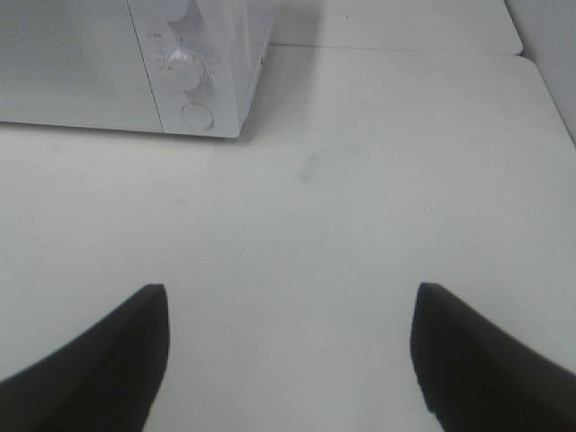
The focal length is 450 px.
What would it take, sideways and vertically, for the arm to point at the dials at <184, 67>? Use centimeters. left 9.6 cm, then up 3.4 cm
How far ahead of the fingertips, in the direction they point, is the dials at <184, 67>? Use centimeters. 36.9 cm
